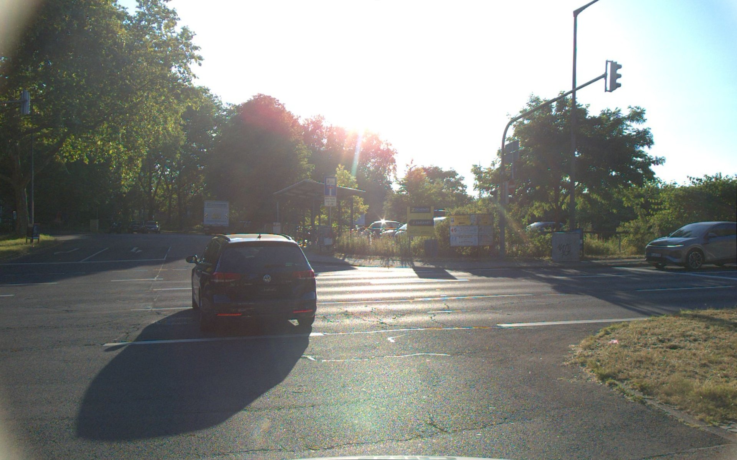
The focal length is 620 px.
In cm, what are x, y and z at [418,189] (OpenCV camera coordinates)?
(555, -439, 7842)

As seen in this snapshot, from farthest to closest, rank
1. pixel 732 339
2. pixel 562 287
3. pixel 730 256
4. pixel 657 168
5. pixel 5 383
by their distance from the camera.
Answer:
pixel 657 168
pixel 730 256
pixel 562 287
pixel 732 339
pixel 5 383

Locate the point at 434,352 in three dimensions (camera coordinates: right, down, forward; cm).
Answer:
(79, 158, 812)

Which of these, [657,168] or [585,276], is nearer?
[585,276]

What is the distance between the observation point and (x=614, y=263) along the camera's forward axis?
25.0m

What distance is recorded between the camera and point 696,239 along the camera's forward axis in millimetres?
22261

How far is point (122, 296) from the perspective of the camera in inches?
600

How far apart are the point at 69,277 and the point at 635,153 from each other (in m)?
22.7

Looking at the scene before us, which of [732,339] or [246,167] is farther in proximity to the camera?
[246,167]

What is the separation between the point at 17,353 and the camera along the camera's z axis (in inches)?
324

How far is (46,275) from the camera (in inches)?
879

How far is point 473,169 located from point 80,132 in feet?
70.2

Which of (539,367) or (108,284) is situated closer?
(539,367)

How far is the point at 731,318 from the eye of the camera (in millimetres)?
10150

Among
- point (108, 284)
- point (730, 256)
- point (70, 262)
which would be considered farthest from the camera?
point (70, 262)

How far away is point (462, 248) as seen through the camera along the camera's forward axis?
89.5 ft

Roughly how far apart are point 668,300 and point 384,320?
23.2ft

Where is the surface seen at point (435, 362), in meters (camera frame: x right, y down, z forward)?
(0.73, 1.57, 7.48)

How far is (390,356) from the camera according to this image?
26.0 feet

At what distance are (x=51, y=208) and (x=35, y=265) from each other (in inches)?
1744

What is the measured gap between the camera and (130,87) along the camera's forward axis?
31566 mm

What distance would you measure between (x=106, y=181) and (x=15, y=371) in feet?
185

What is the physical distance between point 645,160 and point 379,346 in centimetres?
2041
